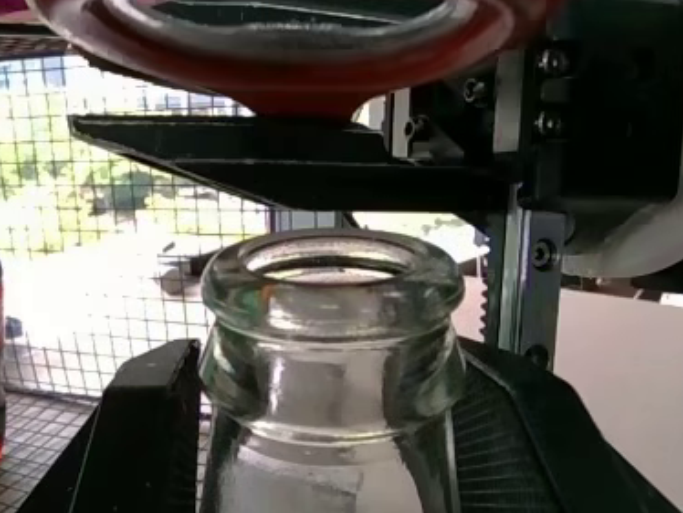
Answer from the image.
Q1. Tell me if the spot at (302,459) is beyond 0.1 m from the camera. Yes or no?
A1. no

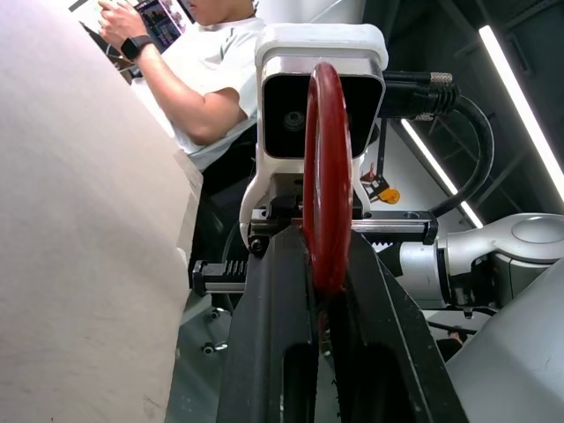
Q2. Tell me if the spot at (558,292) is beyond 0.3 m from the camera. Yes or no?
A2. no

